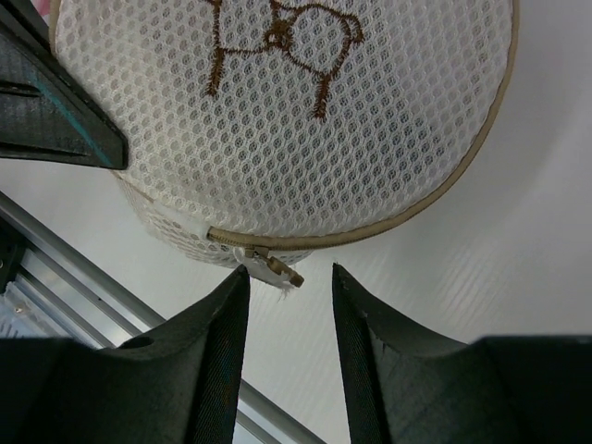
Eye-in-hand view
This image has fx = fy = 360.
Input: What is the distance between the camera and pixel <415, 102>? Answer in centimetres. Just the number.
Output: 13.8
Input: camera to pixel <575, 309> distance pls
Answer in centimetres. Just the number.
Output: 21.4
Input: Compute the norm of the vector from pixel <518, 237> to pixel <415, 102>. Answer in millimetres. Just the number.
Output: 139
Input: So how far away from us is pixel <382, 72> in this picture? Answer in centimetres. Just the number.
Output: 13.5
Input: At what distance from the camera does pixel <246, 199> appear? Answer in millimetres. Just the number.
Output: 133
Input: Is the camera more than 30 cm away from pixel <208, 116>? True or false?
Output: False
